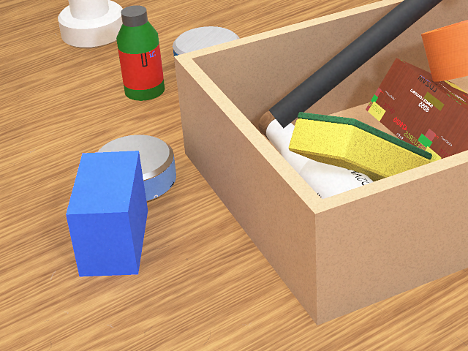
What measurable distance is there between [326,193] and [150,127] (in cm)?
28.7

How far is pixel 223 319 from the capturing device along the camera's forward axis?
0.79m

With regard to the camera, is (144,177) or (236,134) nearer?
(236,134)

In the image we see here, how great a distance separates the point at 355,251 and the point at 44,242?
31.9cm

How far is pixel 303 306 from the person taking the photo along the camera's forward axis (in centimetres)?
79.7

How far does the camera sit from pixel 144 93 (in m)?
1.10

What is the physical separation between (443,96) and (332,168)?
0.13 metres

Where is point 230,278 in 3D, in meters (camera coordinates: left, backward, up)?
(0.003, -0.833, -0.094)

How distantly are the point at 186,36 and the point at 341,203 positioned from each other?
506 millimetres

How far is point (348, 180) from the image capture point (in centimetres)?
83.8

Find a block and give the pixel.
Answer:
(108, 213)

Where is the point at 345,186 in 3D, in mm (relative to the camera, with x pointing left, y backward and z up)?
(-101, -833, -10)

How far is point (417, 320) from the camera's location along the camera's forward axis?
77.5 cm

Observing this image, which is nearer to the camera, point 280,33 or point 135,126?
point 280,33

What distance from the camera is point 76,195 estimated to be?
0.83m

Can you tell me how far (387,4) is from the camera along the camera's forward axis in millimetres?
1003

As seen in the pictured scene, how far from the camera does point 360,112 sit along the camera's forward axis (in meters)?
1.04

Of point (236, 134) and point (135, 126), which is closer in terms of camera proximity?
point (236, 134)
